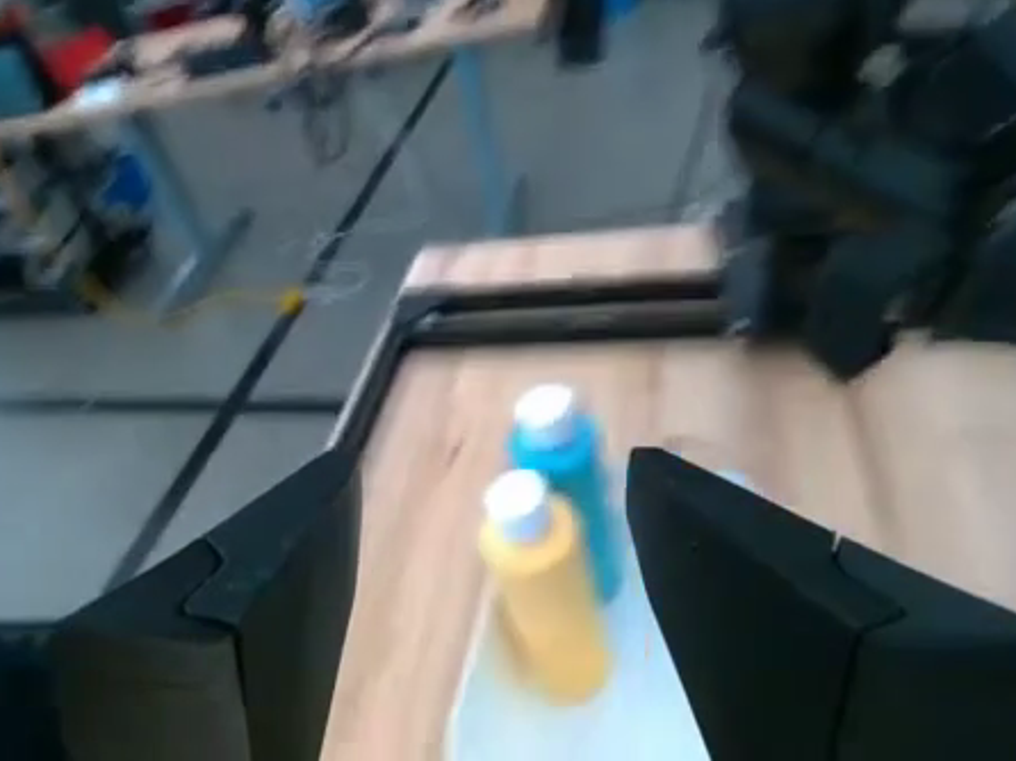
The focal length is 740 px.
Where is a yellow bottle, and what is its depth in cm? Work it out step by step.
Pixel: (529, 541)
Endpoints: (496, 600), (589, 575)
Apparent size = √((589 − 496)² + (600 − 575)²) = 96 px
True size ≈ 4.8 cm
Depth = focal length × true size / apparent size = 740 × 4.8 / 96 = 37.0 cm
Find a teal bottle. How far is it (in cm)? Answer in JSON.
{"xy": [554, 431], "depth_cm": 39.0}
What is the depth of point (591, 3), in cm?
198.0
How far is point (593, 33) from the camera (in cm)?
195.6
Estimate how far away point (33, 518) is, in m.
2.010
